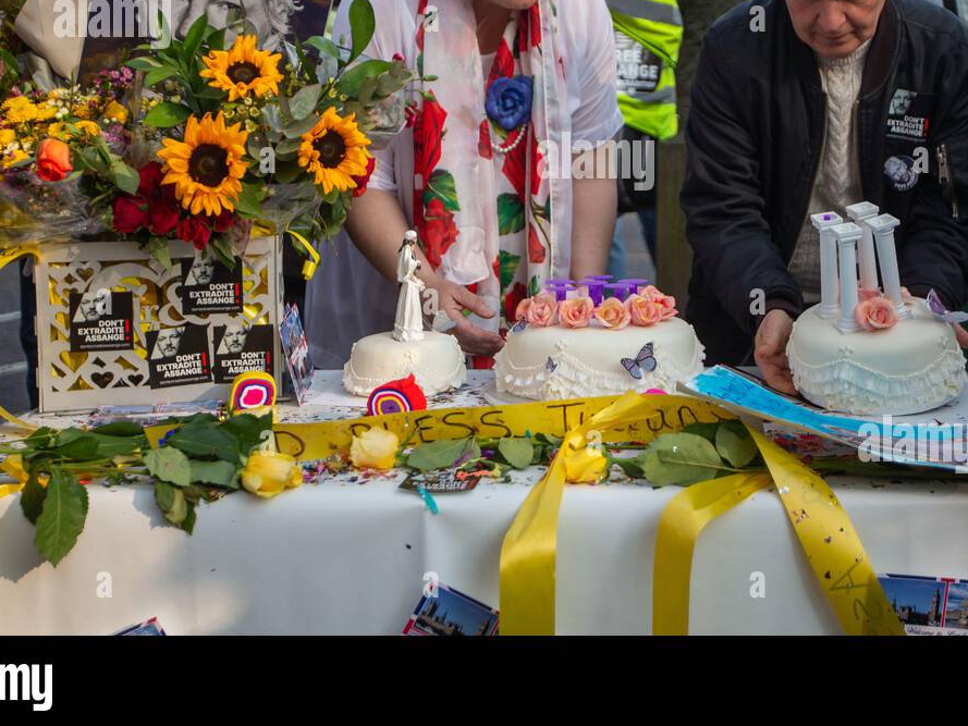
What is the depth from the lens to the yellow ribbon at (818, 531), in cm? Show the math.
Opposite edges: (753, 427), (857, 635)
True span parallel to the image plane ≈ 29.9 cm
Apparent span = √((857 - 753)² + (635 - 427)²) = 233 px
Focal length ≈ 1080 px
Depth = focal length × true span / apparent span = 1080 × 29.9 / 233 = 138.6 cm
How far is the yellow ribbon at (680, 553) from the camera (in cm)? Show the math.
Opposite edges: (743, 472), (653, 634)
True span parallel to the image plane ≈ 24.1 cm
Apparent span = √((743 - 653)² + (634 - 472)²) = 185 px
Depth = focal length × true span / apparent span = 1080 × 24.1 / 185 = 140.7 cm
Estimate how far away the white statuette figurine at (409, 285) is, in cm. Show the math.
Opposite edges: (410, 230), (408, 341)
True span parallel to the image plane ≈ 19.4 cm
Apparent span = √((410 - 408)² + (341 - 230)²) = 111 px
Depth = focal length × true span / apparent span = 1080 × 19.4 / 111 = 188.8 cm
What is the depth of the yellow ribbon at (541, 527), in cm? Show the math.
Opposite edges: (619, 397), (511, 635)
True span parallel to the image plane ≈ 33.5 cm
Apparent span = √((619 - 511)² + (635 - 397)²) = 261 px
Depth = focal length × true span / apparent span = 1080 × 33.5 / 261 = 138.6 cm
